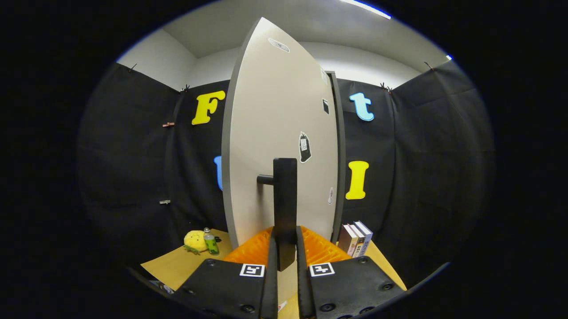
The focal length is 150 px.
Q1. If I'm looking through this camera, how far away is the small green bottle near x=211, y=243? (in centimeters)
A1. Depth: 55 centimeters.

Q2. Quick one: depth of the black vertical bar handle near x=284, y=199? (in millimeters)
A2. 112 millimeters or so.

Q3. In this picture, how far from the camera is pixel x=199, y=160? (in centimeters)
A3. Somewhere near 85 centimeters.

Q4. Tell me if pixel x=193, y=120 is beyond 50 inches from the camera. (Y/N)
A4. N

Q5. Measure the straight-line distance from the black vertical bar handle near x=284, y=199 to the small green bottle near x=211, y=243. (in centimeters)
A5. It's about 70 centimeters.

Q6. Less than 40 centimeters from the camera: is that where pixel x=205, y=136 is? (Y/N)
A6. N

